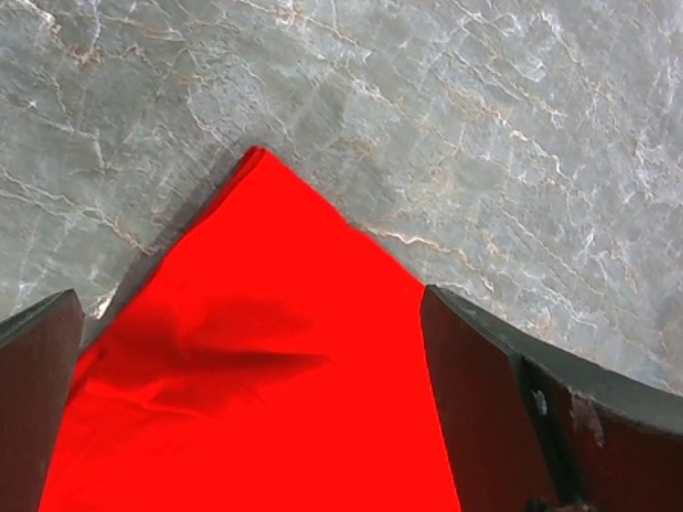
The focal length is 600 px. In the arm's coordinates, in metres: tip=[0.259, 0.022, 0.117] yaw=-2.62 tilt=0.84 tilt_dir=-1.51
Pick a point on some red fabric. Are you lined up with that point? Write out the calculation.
Red fabric: pixel (252, 442)
Spot straight below the gripper: (135, 241)
Error right in the picture ≈ 0.050 m
Error up in the picture ≈ -0.099 m
Picture right, in the arm's axes = (cos(yaw), sin(yaw)) = (cos(-2.62), sin(-2.62)) = (-0.867, -0.498)
Picture up, in the arm's axes = (-sin(yaw), cos(yaw)) = (0.498, -0.867)
Move = error right × picture right + error up × picture up = 0.050 × (-0.867, -0.498) + (-0.099) × (0.498, -0.867) = (-0.093, 0.061) m
Goal = tip + move = (0.259, 0.022) + (-0.093, 0.061) = (0.166, 0.083) m
Length of the move = √((-0.093)² + 0.061²) = 0.111 m
Lined up (within 0.02 m)? 0.111 ≥ 0.02, so no
